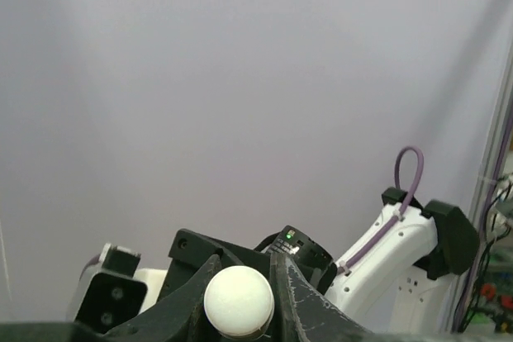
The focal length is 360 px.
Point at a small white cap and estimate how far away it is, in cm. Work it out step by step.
Pixel: (238, 300)
Endpoints: (239, 265), (239, 339)
Apparent span = 339 − 265 = 74 px
Physical span ≈ 2.0 cm
Distance = focal length × physical span / apparent span = 360 × 2.0 / 74 = 9.7 cm
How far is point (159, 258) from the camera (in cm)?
79.2
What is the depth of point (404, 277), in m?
0.48
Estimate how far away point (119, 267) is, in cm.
25.5
